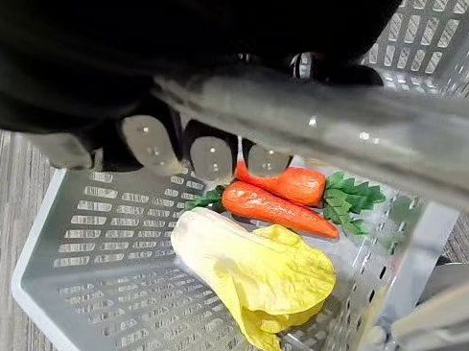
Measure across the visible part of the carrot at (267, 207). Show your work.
Real span: about 13.7 cm
Opposite edges: (224, 193), (338, 231)
Span in the image = sqrt((338 - 224)^2 + (231 - 193)^2) = 120 px
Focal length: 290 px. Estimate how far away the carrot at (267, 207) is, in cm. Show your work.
Distance from the camera = focal length * real span / span in the image = 290 * 13.7 / 120 = 33.1 cm
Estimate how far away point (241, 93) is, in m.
0.060
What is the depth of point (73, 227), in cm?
26.4
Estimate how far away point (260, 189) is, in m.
0.362
